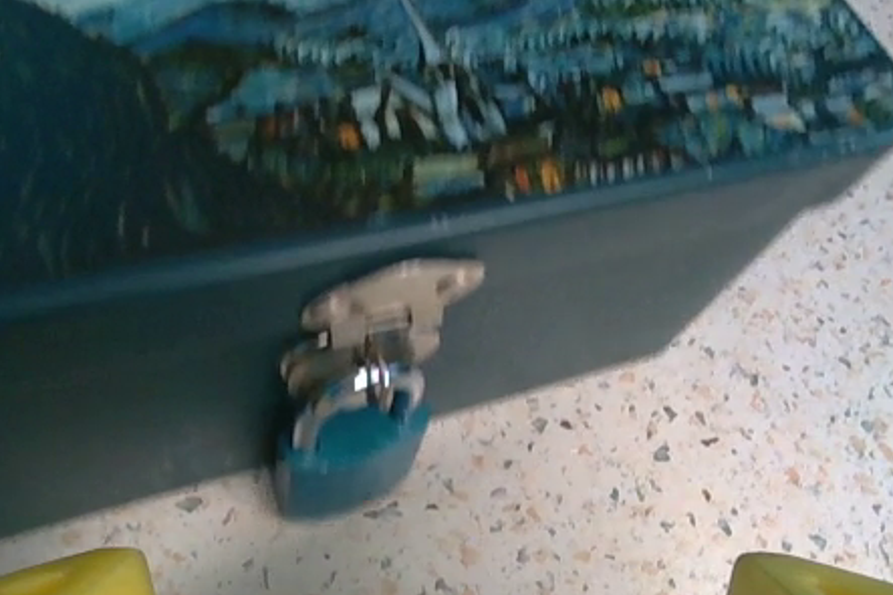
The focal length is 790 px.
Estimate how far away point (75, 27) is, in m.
0.089
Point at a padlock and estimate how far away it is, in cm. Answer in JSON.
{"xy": [353, 442], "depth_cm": 11.7}
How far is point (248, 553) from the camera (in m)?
0.136
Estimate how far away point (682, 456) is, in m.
0.162
